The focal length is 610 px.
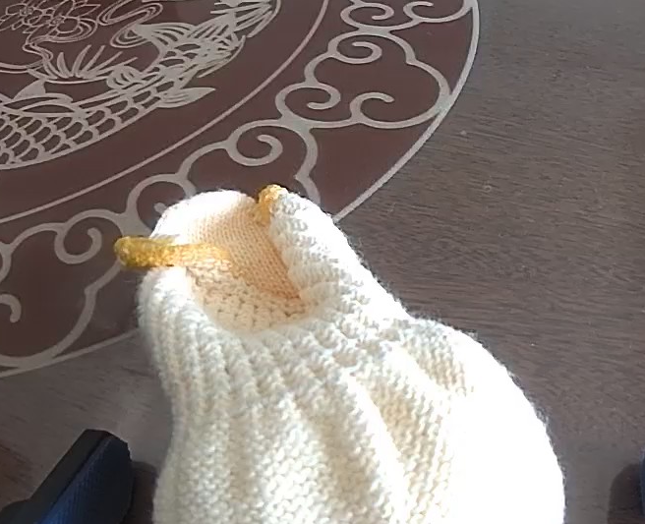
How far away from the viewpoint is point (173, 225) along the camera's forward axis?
12.2 centimetres

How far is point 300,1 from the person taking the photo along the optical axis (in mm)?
215

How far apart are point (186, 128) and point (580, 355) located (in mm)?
127

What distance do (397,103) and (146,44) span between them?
0.099m

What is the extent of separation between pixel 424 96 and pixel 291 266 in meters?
0.091

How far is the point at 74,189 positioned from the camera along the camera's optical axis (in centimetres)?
16.6

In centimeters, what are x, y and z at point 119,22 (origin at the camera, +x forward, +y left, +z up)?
(22.0, 8.3, 9.5)

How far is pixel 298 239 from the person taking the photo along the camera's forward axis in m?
0.114

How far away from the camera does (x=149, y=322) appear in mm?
101

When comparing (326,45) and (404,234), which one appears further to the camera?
(326,45)

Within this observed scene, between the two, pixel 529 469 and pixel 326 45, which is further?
pixel 326 45

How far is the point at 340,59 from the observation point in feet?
0.625

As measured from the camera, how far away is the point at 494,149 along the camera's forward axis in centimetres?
16.1

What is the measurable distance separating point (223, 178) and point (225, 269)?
2.14 inches

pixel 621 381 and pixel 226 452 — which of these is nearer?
pixel 226 452

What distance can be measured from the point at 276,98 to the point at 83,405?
4.16 inches

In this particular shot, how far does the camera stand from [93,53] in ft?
0.683

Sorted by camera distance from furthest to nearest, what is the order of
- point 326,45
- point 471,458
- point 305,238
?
point 326,45 → point 305,238 → point 471,458

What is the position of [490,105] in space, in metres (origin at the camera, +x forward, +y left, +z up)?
(0.172, -0.050, 0.047)

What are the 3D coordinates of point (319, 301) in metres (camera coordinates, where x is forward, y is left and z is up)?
(0.101, 0.001, -0.007)

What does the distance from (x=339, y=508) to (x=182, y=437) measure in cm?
2.4

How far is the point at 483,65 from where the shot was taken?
18.4 centimetres

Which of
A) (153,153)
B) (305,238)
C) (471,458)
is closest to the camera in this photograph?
(471,458)
